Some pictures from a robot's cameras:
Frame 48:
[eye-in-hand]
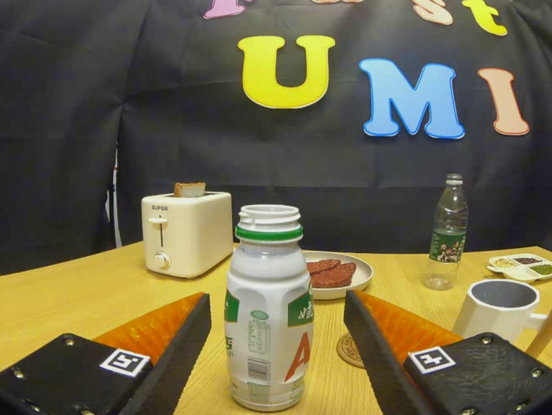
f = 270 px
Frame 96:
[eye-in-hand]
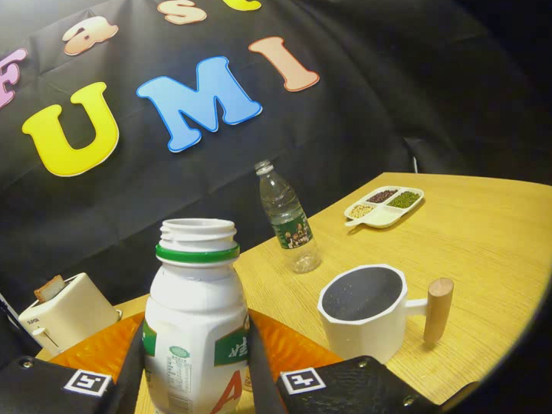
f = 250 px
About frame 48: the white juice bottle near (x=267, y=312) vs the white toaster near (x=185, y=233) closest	white juice bottle
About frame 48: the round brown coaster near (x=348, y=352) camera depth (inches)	8.6
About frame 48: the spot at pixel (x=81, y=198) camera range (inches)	28.2
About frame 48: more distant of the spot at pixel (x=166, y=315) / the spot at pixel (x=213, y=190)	spot at pixel (x=213, y=190)
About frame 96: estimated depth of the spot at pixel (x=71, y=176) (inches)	21.9
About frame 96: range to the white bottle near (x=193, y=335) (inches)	3.4
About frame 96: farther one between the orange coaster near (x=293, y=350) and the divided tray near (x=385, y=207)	divided tray
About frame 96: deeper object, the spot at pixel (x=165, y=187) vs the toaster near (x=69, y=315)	spot at pixel (x=165, y=187)
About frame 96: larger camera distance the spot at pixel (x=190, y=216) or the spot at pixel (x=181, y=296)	spot at pixel (x=190, y=216)
